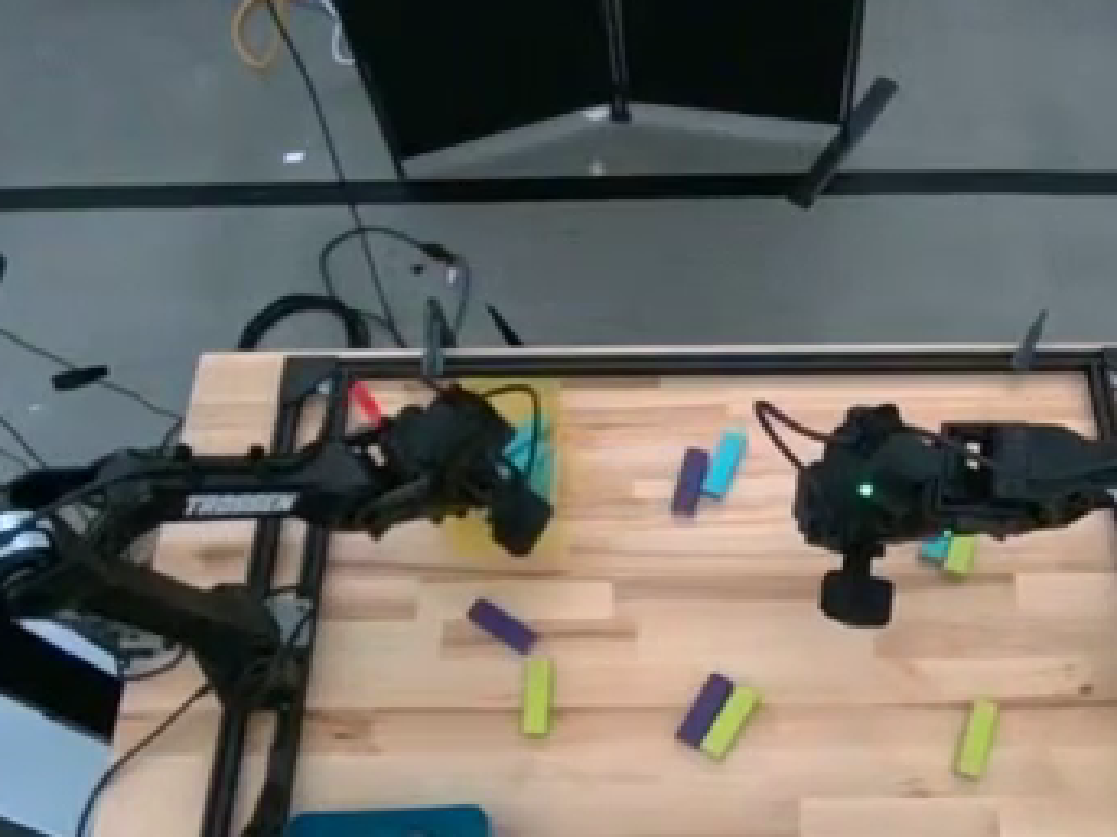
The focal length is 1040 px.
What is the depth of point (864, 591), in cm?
87.5
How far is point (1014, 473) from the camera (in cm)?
73.7
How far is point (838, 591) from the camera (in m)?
0.868
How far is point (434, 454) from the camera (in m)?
0.893
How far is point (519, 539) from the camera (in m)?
1.003
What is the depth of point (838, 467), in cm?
77.7
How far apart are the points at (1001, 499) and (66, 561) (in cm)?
63.1
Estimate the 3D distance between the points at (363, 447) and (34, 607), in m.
0.271
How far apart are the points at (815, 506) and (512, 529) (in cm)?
32.3
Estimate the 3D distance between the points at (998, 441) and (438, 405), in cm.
45.7
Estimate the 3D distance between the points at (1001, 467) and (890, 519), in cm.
12.0
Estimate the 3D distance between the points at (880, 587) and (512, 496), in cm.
36.4
